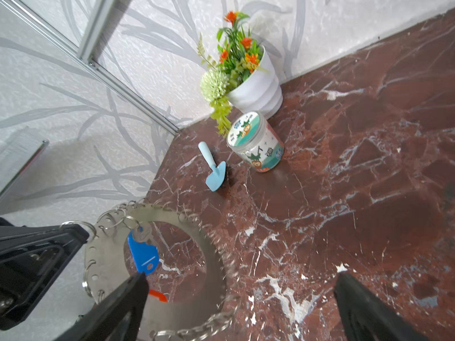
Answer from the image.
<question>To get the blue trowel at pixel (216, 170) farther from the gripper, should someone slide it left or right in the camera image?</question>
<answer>left</answer>
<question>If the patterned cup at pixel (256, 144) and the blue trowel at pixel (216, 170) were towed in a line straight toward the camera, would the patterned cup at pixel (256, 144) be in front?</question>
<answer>yes</answer>
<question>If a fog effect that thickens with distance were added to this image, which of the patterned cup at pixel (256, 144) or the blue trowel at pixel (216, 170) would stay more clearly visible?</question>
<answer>the patterned cup</answer>
